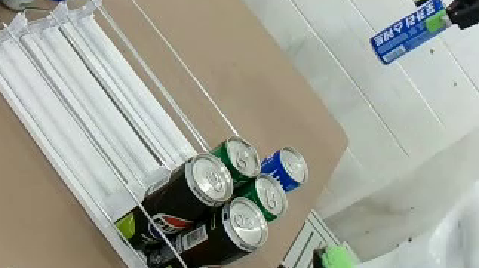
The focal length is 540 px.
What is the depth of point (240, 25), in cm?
108.3
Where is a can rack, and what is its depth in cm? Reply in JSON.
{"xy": [94, 114], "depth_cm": 66.2}
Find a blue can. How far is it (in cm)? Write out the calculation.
Pixel: (285, 165)
Opposite edges: (274, 154), (297, 185)
Span in pixels = √((297 - 274)² + (185 - 154)²) = 39 px
Actual span ≈ 4.7 cm
Depth = focal length · actual span / span in pixels = 540 · 4.7 / 39 = 65.1 cm
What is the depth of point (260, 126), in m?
0.92
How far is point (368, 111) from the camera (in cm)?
207.2
